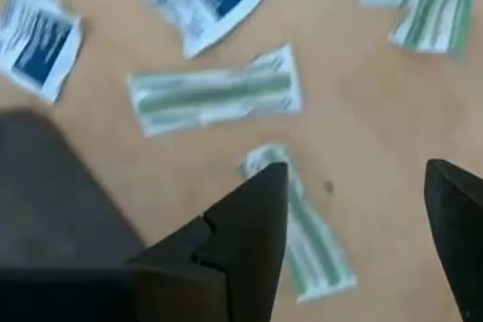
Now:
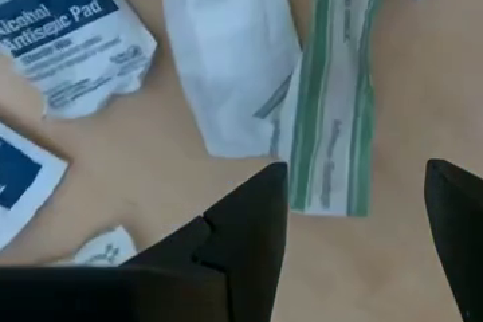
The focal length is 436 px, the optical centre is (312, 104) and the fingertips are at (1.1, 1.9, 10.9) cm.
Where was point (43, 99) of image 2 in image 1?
out of view
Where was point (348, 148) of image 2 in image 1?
[455, 5]
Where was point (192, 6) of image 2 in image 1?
out of view
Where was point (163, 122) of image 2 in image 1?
out of view
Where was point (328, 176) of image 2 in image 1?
[438, 24]
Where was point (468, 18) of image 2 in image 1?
out of view
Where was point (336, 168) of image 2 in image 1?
[444, 18]
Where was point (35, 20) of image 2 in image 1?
out of view
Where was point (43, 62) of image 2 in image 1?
out of view
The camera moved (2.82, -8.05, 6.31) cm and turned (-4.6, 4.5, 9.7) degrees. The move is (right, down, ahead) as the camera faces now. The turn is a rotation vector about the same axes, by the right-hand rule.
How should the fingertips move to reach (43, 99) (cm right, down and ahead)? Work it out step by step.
Same point in image 1: out of view, so can't triangulate
Depth by eye ≈ 12.6 cm
Right of the camera = (x - centre x) * depth / focal length = (43 - 312) * 12.6 / 436 = -7.8 cm
Down from the camera = (y - centre y) * depth / focal length = (99 - 104) * 12.6 / 436 = -0.1 cm
Offset = (right, down, depth) - fingertips = (-7.8, -0.1, 12.6) - (1.1, 1.9, 10.9) = (-8.9, -2.0, 1.7) cm
Between the fingers? no
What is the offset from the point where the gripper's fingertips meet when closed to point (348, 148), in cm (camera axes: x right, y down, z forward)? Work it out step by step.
Same point in image 1: (455, 5)
Lens distortion: small
With the camera's turn undone = (455, 5) rotated by (4.6, -4.5, -9.7) degrees = (399, -50)
Parallax in y = -50 - 148 = -198 px
Pixels from centre = -50 - 104 = -154 px
Depth = (focal length * move down - pixels from centre * move ahead) / parallax = (436 * (-8.05) - (-154) * 6.31) / (-198) = (-3509.8 - (-971.74)) / (-198) = -2538.06 / (-198) = 12.8 cm
Right of the camera = (x - centre x) * depth / focal length = (348 - 312) * 12.8 / 436 = 1.1 cm
Down from the camera = (y - centre y) * depth / focal length = (148 - 104) * 12.8 / 436 = 1.3 cm
Offset = (right, down, depth) - fingertips = (1.1, 1.3, 12.8) - (1.1, 1.9, 10.9) = (0.0, -0.6, 1.9) cm
Between the fingers? no
